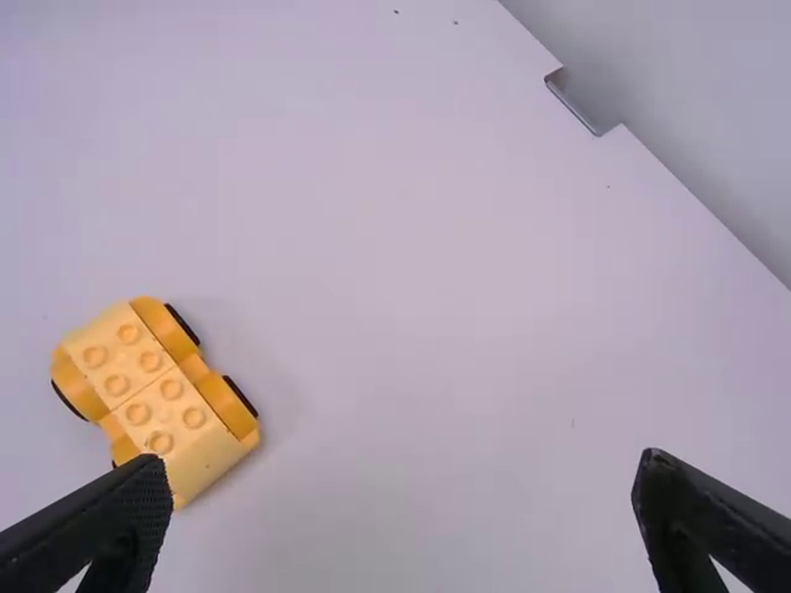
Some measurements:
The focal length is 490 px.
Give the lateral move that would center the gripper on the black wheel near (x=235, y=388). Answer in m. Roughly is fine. 0.08m left
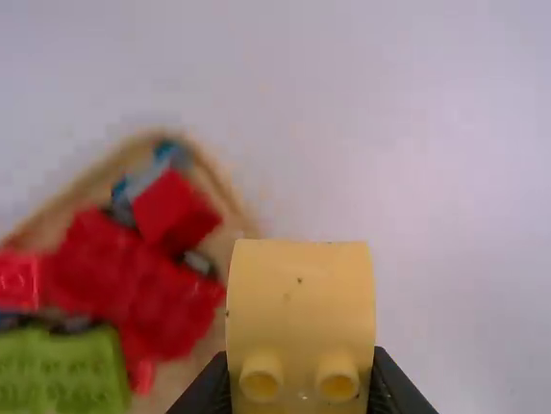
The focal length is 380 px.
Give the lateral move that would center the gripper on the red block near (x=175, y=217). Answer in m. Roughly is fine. 0.06m left
